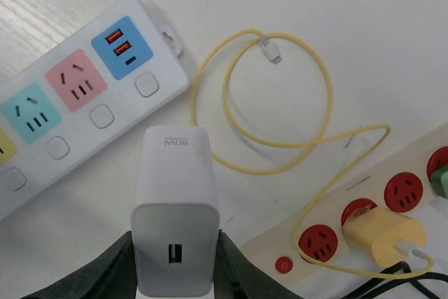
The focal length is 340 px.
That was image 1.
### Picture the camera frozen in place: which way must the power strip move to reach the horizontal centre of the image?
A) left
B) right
B

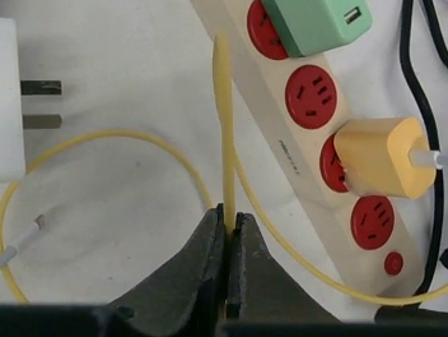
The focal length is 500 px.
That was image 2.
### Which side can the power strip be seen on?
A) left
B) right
B

